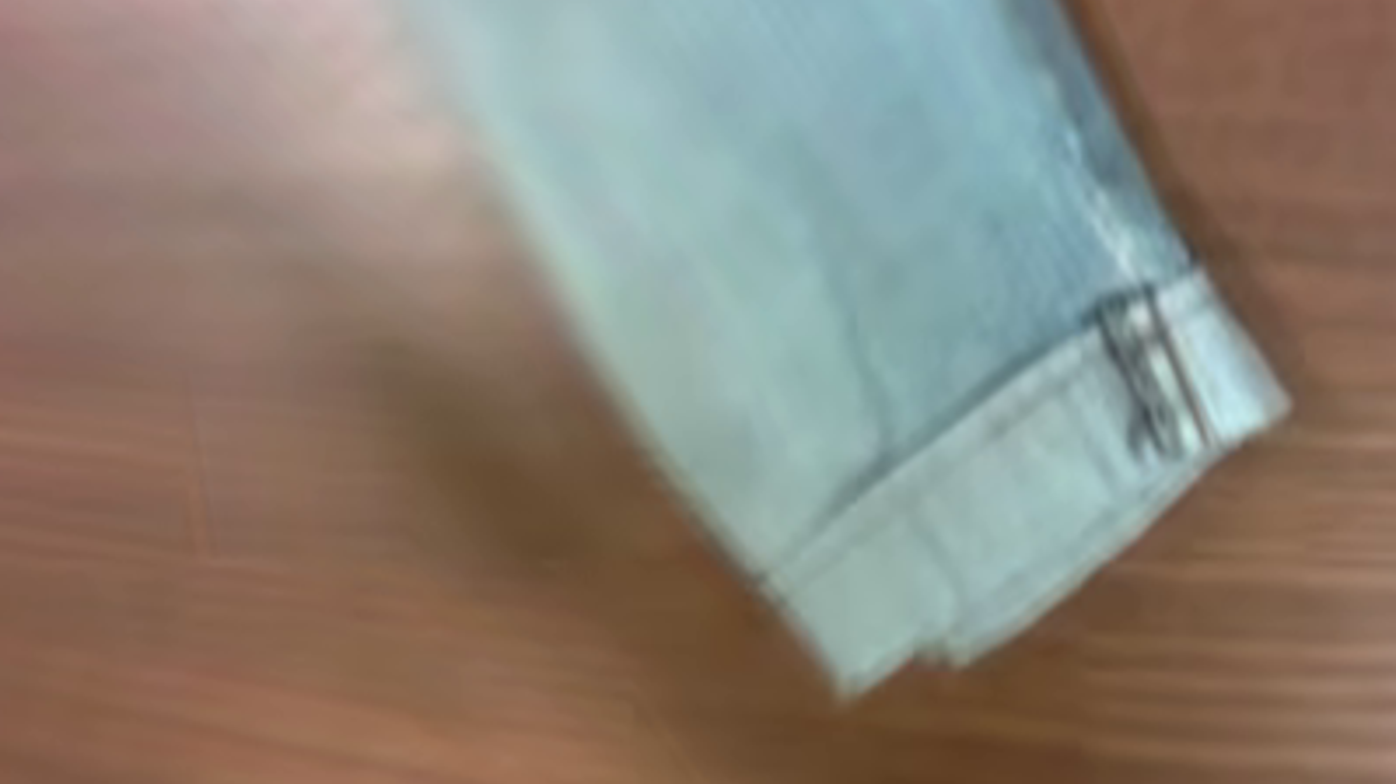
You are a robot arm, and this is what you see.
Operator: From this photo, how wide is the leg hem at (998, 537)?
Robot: about 4.8 centimetres
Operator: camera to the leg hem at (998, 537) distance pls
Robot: about 27.5 centimetres
